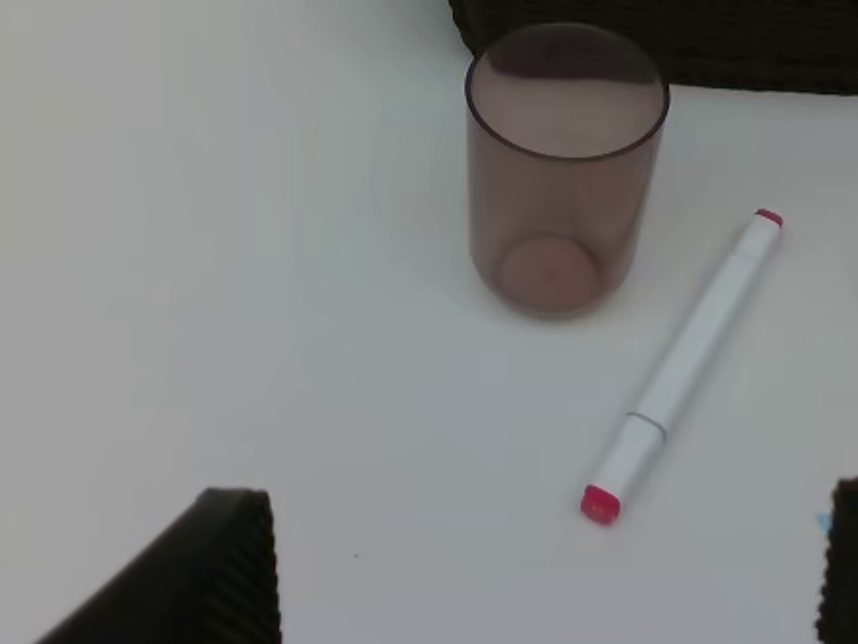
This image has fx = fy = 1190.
Scanning sideways across the image, starting from which edge, left or right, would the mauve cup turn up sooner?
[A] left
[B] right
[B] right
If you had to point to where the mauve cup isn't, would you point right or left of centre?
[A] left
[B] right
[A] left
